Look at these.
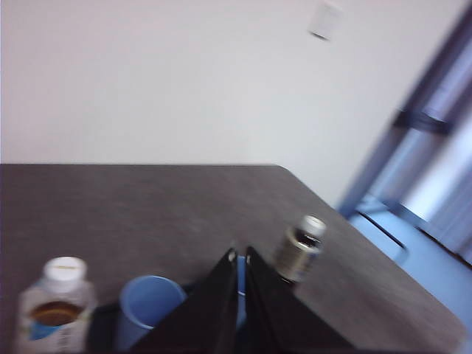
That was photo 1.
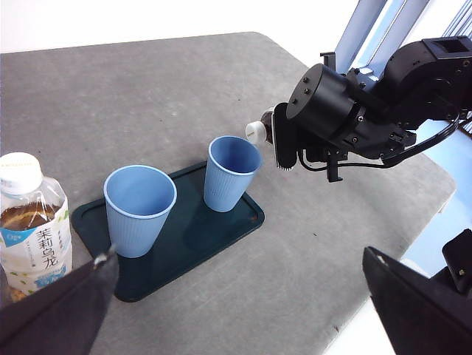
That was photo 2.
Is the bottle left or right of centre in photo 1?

left

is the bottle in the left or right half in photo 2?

left

